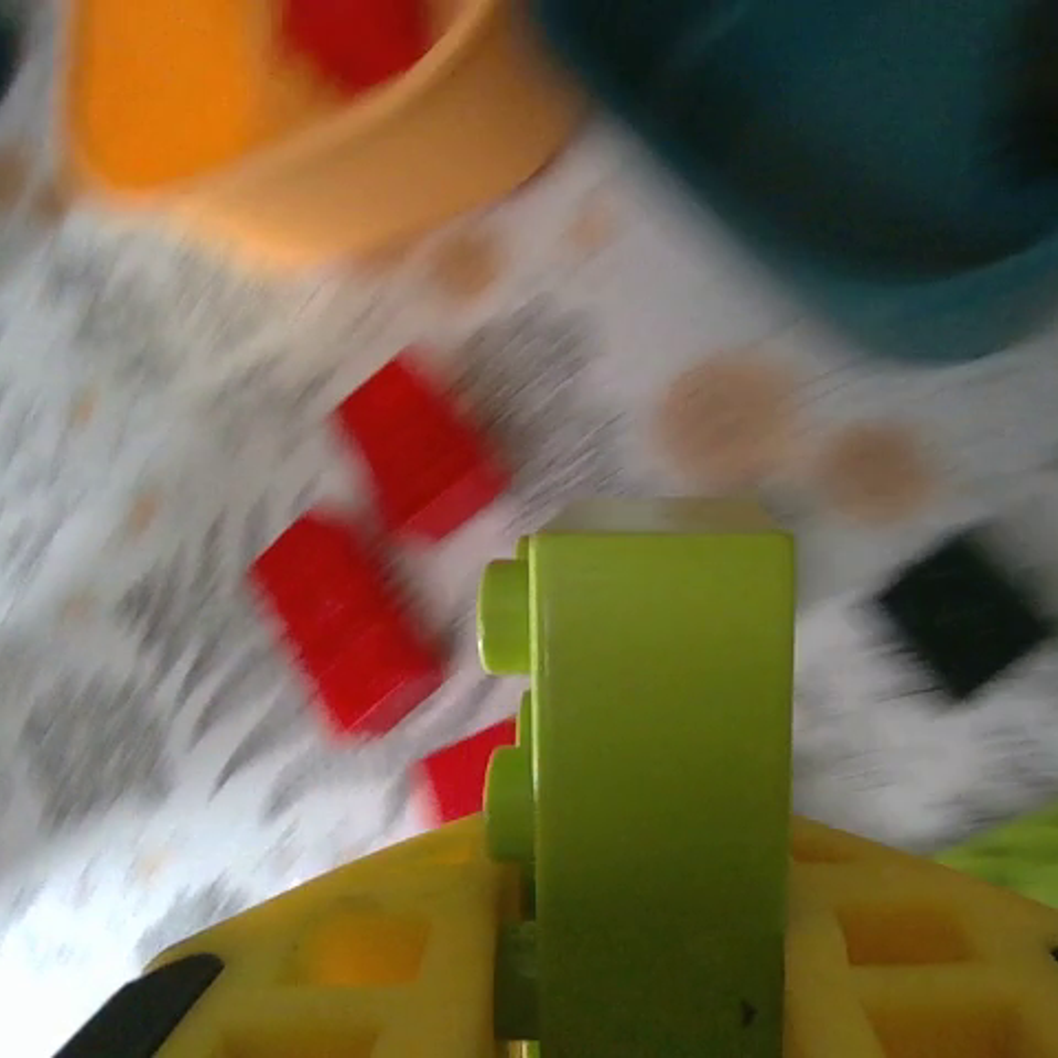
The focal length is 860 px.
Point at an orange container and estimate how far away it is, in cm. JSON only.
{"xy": [192, 122], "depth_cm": 30.4}
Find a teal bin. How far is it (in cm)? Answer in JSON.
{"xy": [933, 164], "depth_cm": 22.6}
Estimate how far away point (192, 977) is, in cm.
6.0
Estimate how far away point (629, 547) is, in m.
0.064
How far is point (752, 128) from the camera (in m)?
0.247
